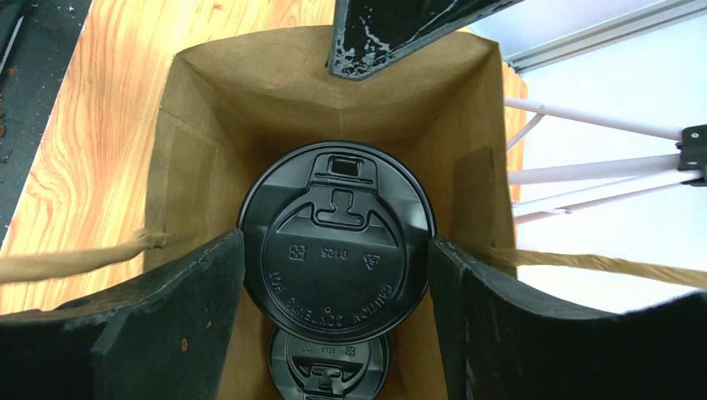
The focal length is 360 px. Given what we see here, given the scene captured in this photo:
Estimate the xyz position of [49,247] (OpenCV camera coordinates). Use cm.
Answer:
(-21.7, 3.6, 25.5)

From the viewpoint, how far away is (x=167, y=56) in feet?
1.028

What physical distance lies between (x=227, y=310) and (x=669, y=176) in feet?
1.331

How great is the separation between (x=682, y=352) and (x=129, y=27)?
372 millimetres

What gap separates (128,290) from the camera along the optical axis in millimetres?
84

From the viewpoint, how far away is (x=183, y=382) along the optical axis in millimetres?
84

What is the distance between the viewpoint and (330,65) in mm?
126

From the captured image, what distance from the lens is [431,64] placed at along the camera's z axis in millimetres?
143

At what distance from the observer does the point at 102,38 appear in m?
0.283

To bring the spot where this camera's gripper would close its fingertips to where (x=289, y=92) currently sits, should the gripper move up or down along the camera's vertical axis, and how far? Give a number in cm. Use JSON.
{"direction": "up", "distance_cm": 6.5}

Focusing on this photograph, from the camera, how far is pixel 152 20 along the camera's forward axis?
1.003 feet

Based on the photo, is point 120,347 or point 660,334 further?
point 120,347

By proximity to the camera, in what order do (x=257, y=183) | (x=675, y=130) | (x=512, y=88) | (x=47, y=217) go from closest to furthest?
(x=257, y=183), (x=47, y=217), (x=675, y=130), (x=512, y=88)

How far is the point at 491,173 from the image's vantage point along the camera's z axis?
5.54 inches

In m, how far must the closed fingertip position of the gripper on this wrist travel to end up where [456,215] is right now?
0.060

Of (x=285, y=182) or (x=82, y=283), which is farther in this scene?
(x=82, y=283)

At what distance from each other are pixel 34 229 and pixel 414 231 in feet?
0.892

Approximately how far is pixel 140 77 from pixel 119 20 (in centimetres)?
4.7

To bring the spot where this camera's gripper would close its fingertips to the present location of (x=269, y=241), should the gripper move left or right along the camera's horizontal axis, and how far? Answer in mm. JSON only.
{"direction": "left", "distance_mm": 26}

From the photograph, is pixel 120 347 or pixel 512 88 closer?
pixel 120 347

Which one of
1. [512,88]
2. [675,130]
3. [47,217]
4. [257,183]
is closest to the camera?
[257,183]

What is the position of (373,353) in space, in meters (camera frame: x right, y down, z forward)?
(0.013, 0.086, 0.197)

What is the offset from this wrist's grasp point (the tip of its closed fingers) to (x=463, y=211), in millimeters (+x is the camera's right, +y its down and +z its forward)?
(57, -12, 12)

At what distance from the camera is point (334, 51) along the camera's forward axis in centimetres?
12.0

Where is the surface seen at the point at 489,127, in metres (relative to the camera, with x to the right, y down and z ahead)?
(0.055, -0.028, 0.141)

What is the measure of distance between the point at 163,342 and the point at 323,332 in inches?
2.97

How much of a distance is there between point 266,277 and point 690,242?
0.634 meters
